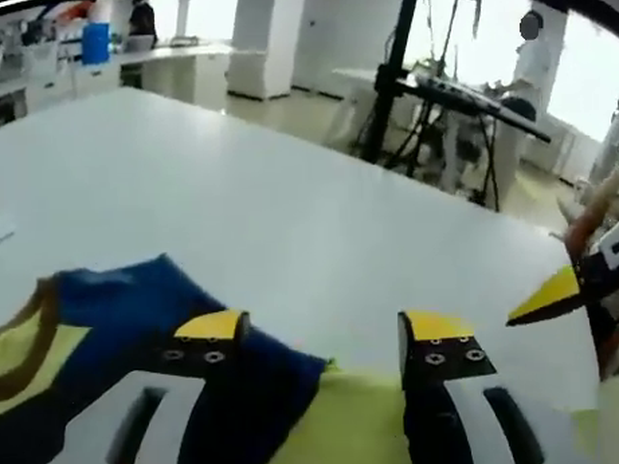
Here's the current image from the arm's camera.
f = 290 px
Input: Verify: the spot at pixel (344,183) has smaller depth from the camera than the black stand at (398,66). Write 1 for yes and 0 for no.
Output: 1
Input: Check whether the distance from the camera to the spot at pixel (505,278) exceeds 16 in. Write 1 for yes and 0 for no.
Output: 0
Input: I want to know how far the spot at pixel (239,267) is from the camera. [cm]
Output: 22.1 cm.
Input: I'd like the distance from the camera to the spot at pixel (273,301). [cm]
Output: The camera is 20.1 cm from the spot at pixel (273,301).
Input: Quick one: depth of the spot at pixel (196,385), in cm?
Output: Approximately 6.2 cm.
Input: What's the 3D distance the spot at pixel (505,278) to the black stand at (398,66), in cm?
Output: approx 46.0 cm
